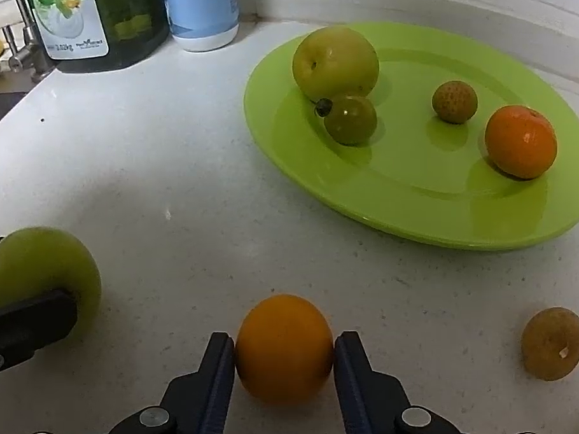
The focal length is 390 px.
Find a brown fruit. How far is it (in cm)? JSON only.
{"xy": [555, 335], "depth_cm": 11.7}
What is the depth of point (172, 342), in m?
0.15
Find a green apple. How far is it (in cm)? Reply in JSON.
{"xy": [333, 62], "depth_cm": 19.8}
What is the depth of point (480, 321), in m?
0.15
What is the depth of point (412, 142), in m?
0.21
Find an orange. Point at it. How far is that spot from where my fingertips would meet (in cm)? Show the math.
Where the fingertips would meet: pixel (286, 345), depth ~ 12.9 cm
Orange: pixel (283, 343), depth ~ 11.3 cm
Ahead = object depth - fingertip depth = 11.3 - 12.9 = -1.6 cm
Right of the fingertips ~ -0.1 cm
Down from the fingertips ~ -0.5 cm
Distance = sqrt(ahead**2 + right**2 + down**2) = sqrt((-1.6)**2 + (-0.1)**2 + (-0.5)**2) = 1.7 cm
